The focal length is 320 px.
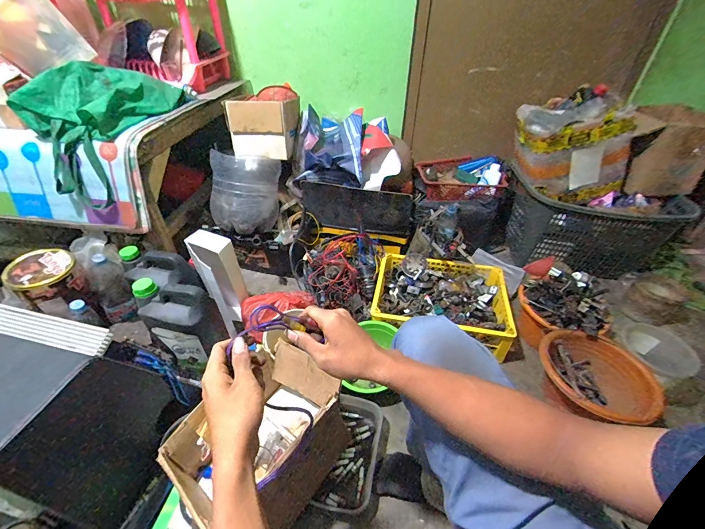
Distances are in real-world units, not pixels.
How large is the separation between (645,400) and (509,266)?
59.6 cm

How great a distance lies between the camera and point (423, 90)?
1373 millimetres

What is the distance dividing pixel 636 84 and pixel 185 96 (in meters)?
1.677

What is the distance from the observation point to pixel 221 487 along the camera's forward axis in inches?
11.95

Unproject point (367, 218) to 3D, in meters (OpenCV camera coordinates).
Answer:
(0.061, -0.183, 1.290)

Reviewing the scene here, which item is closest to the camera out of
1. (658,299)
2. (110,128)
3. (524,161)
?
(110,128)

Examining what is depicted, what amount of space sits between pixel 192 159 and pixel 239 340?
3.091 ft

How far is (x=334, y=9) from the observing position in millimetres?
1187

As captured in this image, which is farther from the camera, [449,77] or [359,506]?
[449,77]

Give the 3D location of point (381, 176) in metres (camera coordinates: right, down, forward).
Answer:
(0.107, -0.320, 1.173)

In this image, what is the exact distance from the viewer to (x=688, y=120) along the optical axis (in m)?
1.118

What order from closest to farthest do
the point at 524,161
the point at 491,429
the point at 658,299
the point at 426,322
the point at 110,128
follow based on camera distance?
the point at 491,429 < the point at 426,322 < the point at 110,128 < the point at 658,299 < the point at 524,161

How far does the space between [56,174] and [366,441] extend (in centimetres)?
104.2

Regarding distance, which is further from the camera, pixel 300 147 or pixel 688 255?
pixel 688 255

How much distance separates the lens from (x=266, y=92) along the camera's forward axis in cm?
117.2

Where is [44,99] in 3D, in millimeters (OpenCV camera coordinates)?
(-758, -408, 796)

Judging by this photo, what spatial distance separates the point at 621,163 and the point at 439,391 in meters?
1.297

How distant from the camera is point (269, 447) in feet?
2.322

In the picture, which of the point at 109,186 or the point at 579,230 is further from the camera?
the point at 579,230

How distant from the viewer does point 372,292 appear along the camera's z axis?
3.732 feet

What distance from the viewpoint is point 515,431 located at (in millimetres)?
374

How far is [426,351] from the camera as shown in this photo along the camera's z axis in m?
0.509

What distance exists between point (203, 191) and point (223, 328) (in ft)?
1.752
